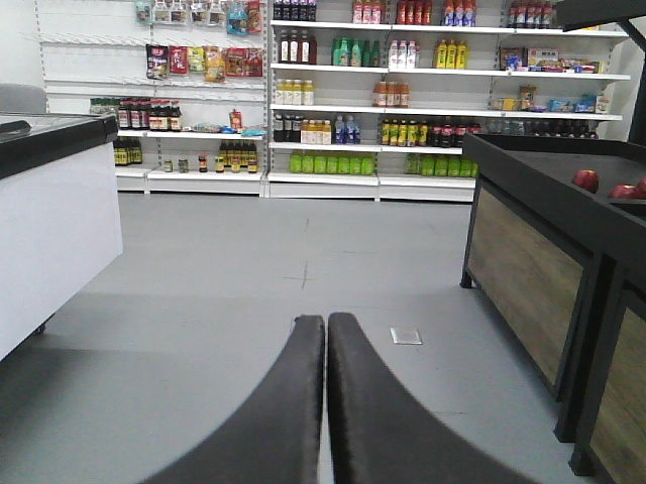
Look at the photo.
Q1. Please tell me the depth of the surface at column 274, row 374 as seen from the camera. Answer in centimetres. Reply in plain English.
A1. The surface at column 274, row 374 appears at a camera distance of 8.6 cm.

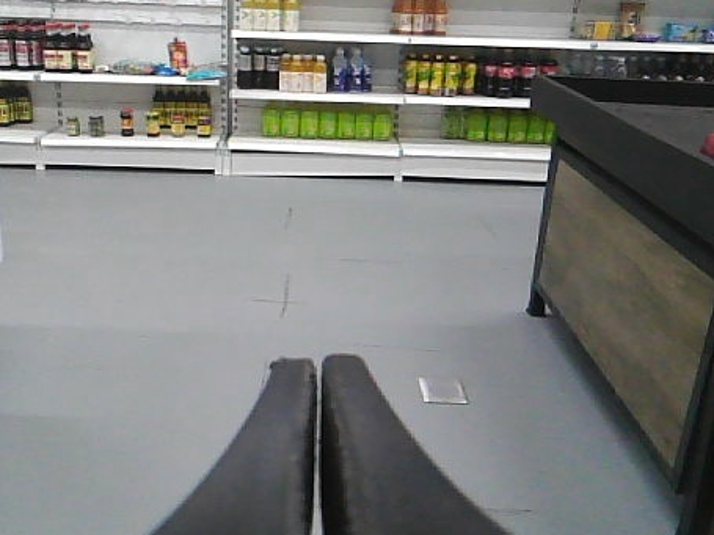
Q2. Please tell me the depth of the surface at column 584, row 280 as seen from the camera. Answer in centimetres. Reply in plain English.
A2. The surface at column 584, row 280 appears at a camera distance of 207.0 cm.

